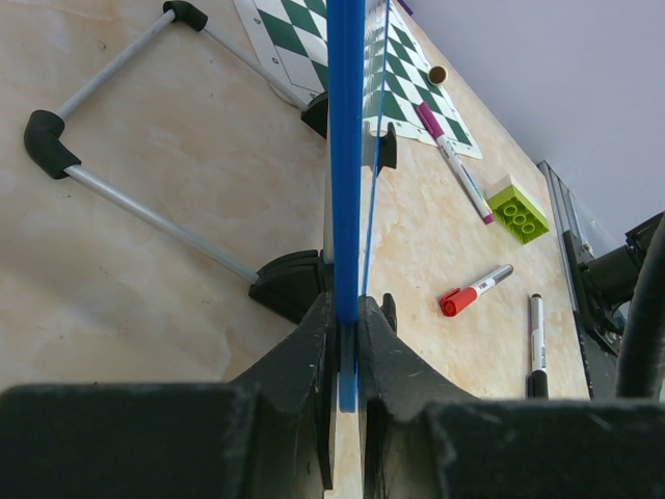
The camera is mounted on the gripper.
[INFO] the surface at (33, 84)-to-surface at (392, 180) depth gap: 17.0 cm
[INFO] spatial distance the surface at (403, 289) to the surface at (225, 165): 13.1 cm
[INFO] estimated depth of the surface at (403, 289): 28.2 cm
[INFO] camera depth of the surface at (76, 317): 14.5 cm
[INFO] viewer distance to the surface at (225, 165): 22.8 cm
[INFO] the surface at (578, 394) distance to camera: 38.5 cm
